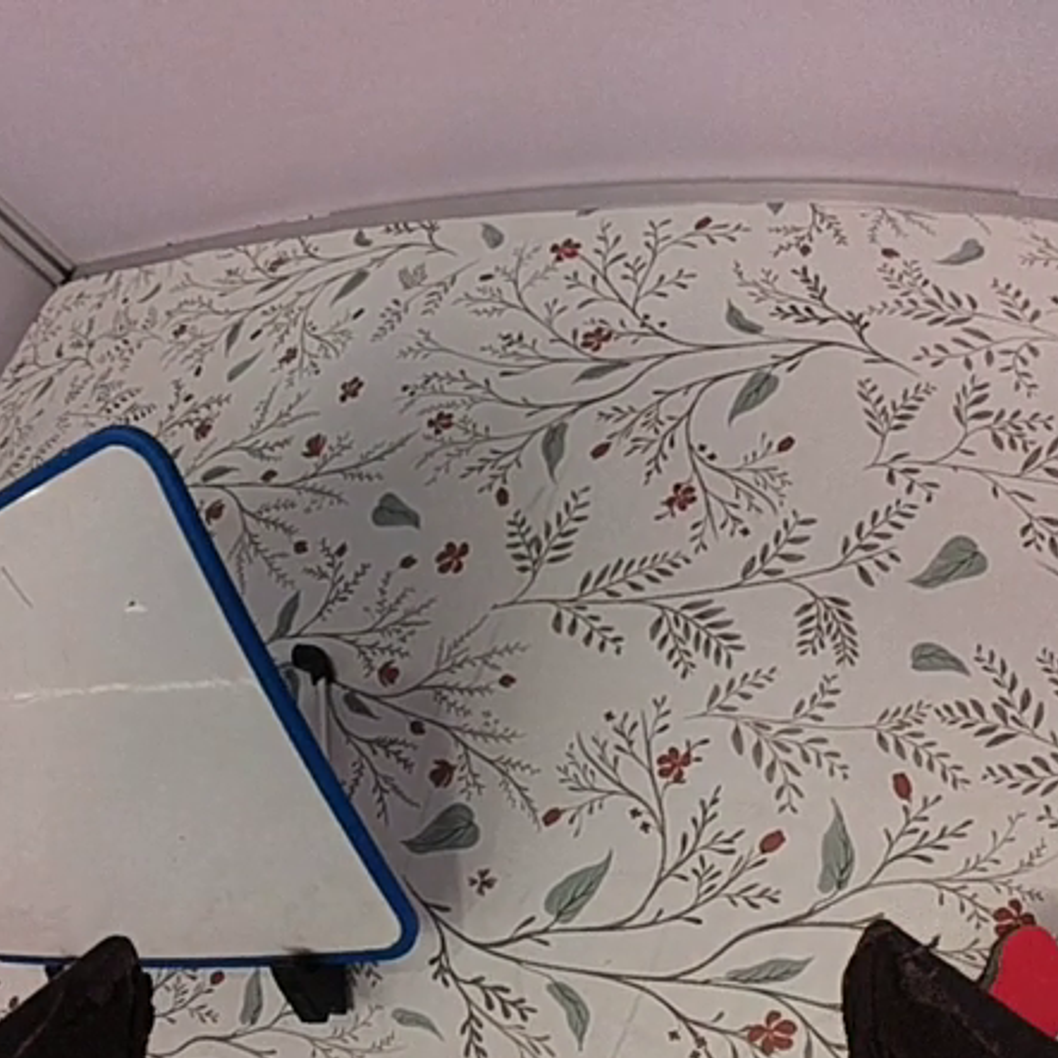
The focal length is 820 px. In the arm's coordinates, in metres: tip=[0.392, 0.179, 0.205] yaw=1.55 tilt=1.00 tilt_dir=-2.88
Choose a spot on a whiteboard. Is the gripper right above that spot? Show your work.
Whiteboard: at (56, 698)
Where the gripper would land: (727, 966)
Error right in the image ≈ -0.206 m
Error up in the image ≈ 0.092 m
Image right, in the arm's axes = (cos(yaw), sin(yaw)) = (cos(1.55), sin(1.55)) = (0.021, 1.000)
Image up, in the arm's axes = (-sin(yaw), cos(yaw)) = (-1.000, 0.021)
Move = error right × image right + error up × image up = -0.206 × (0.021, 1.000) + 0.092 × (-1.000, 0.021) = (-0.096, -0.204) m
New position = tip + move = (0.392, 0.179) + (-0.096, -0.204) = (0.296, -0.025) m
Length of the move = √((-0.096)² + (-0.204)²) = 0.225 m
Lined up (within 0.02 m)? 0.225 ≥ 0.02, so no
